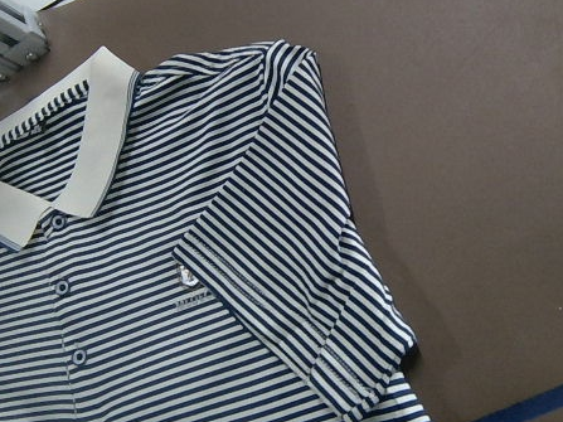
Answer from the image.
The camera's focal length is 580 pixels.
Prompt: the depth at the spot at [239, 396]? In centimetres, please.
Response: It's about 35.4 cm away.

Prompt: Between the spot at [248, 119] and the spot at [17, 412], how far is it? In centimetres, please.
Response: Roughly 26.2 cm in a straight line.

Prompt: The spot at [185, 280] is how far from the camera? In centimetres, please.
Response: Somewhere near 38.6 cm.

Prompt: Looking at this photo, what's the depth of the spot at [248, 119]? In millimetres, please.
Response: 389 mm, roughly.

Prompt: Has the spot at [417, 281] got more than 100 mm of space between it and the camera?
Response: yes

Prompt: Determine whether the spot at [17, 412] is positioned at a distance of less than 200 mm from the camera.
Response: no

